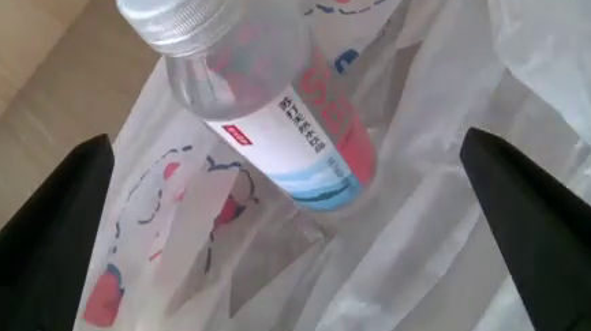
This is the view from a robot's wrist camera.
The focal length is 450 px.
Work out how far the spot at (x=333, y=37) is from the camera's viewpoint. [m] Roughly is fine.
~0.25 m

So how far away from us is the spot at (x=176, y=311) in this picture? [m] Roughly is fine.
~0.28 m

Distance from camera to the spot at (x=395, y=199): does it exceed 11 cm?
yes

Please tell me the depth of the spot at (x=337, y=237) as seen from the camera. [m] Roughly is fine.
~0.27 m

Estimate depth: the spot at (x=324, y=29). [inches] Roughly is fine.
~10 in

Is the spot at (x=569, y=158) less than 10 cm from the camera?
no

